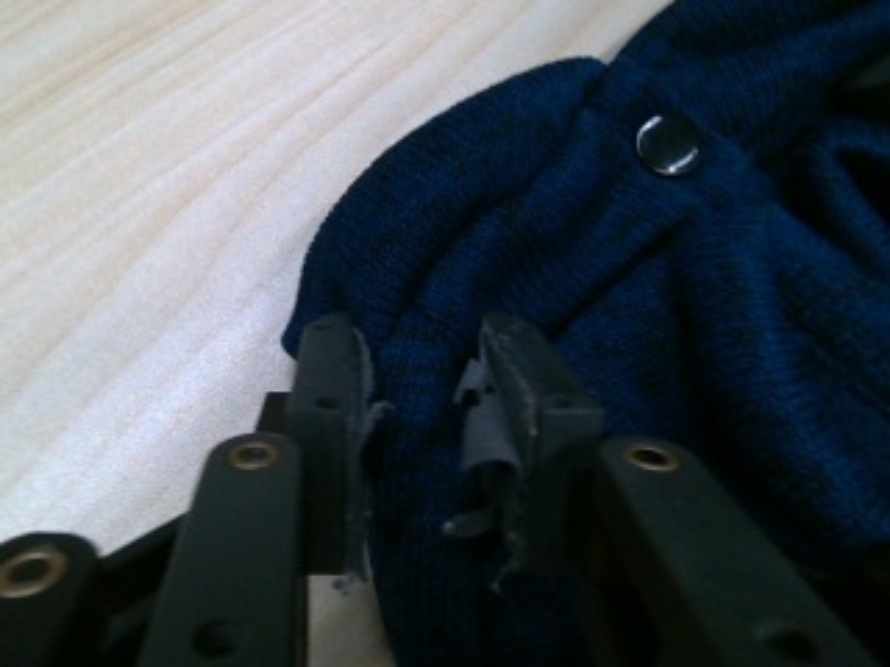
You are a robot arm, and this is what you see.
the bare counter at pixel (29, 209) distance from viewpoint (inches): 5
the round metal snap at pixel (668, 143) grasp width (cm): 1
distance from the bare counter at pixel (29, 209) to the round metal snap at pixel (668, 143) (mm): 128
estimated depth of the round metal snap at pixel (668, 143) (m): 0.10
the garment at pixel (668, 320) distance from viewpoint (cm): 9
